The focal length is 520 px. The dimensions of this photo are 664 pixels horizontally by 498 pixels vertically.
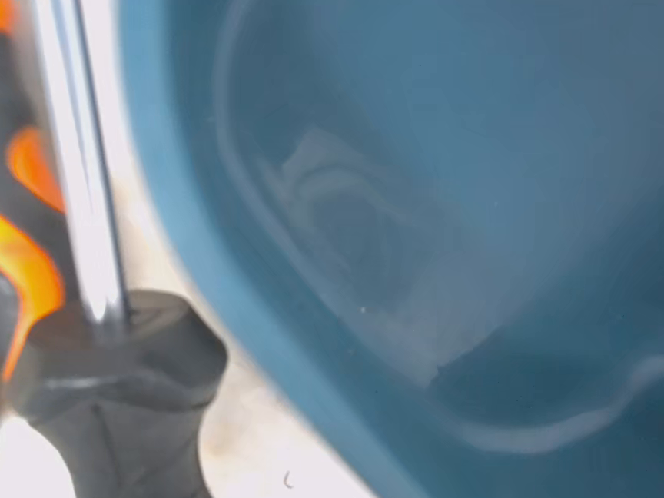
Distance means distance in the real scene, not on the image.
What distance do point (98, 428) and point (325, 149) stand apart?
0.271ft

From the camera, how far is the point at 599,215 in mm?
149

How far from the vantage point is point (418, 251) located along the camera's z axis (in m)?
0.135

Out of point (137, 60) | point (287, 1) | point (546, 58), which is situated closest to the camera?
point (137, 60)

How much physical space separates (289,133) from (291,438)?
7.5cm

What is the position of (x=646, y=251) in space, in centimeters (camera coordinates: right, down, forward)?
(7.2, 0.2, 15.4)

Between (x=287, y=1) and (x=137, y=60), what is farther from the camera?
(x=287, y=1)

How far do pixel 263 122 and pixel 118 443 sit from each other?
78mm

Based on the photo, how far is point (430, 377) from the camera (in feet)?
0.467

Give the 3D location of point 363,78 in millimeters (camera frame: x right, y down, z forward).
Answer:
(5, -34, 124)

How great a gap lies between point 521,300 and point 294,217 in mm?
61

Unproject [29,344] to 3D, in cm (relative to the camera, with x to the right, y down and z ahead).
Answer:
(-3.9, 1.1, 5.9)

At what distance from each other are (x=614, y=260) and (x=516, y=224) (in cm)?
2.7

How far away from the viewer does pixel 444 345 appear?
14.2 cm

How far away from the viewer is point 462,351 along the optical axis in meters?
0.144

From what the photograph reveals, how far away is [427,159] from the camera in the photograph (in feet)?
0.434

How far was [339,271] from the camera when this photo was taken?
0.428 feet

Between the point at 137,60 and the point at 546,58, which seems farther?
the point at 546,58

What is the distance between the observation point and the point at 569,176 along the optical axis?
0.144 meters

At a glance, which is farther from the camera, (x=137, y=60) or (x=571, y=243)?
(x=571, y=243)

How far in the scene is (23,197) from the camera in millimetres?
88

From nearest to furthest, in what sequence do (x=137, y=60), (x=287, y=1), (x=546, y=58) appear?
(x=137, y=60) → (x=287, y=1) → (x=546, y=58)
